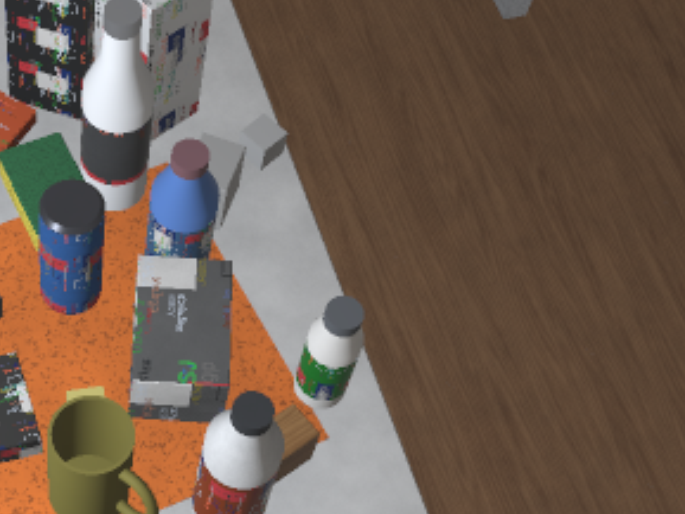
i need the depth for the box at column 167, row 15
(Unit: centimetres)
123.5 cm, roughly.
Range to the can at column 72, row 245 (centimetres)?
116.6 cm.
How far off is point column 669, row 152 from whoever took this picture (centimetres)?
Roughly 238.5 cm from the viewpoint.
How far is the box at column 167, row 15 away from the can at column 72, row 245 (centimetres)?
approx 21.1 cm
Tell me the distance from the viewpoint to the bottle at column 238, row 467. (Unit: centimetres)
That's 106.7 cm.
Range to point column 186, row 221 (centimetres)?
Depth: 119.1 cm.
Find the depth of point column 55, row 486. (Unit: centimetres)
It's roughly 112.1 cm from the lens.
If you measured from the camera, would point column 323, row 325 or point column 577, row 299 be closer?
Closer: point column 323, row 325
